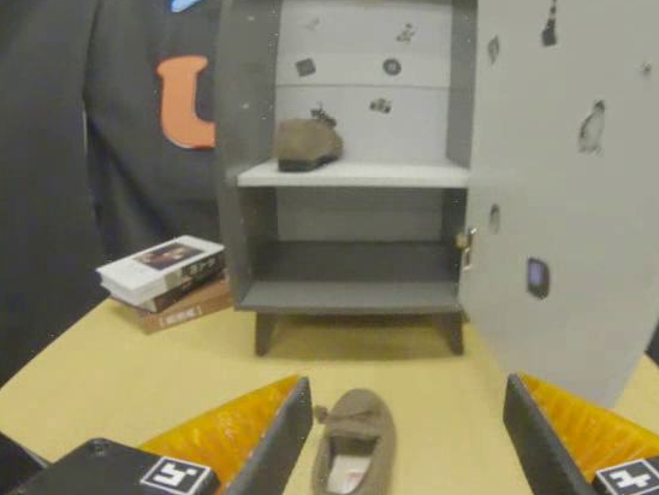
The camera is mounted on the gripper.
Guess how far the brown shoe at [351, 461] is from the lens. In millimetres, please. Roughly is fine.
392 millimetres.

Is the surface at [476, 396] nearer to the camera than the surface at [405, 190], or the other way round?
The surface at [476, 396].

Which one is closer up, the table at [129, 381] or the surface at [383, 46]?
The table at [129, 381].

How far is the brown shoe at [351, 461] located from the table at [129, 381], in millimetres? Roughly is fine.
397 millimetres.

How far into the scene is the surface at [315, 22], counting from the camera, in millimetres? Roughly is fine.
658 millimetres.

